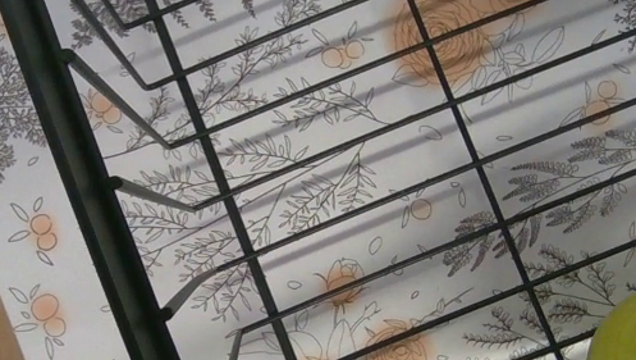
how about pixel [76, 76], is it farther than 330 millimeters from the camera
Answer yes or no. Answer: no
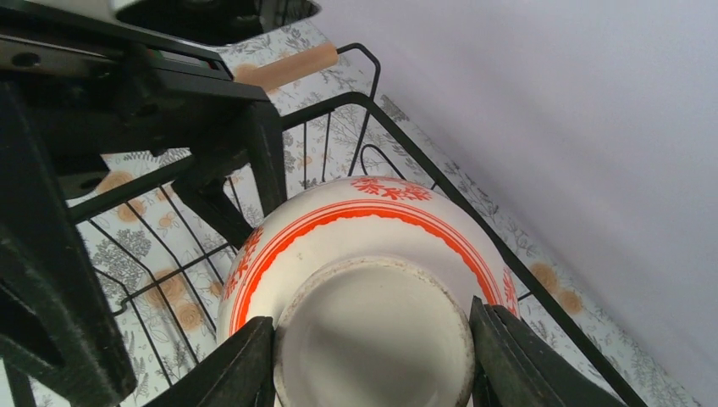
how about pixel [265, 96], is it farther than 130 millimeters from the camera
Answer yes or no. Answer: yes
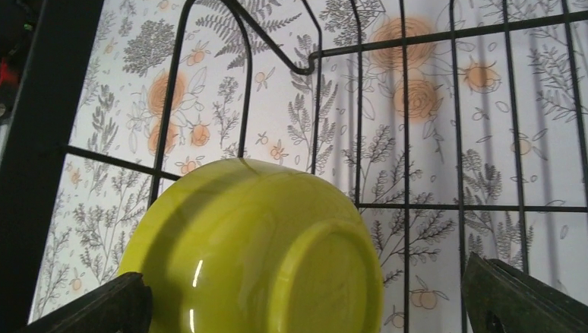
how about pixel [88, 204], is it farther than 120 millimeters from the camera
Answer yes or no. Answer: yes
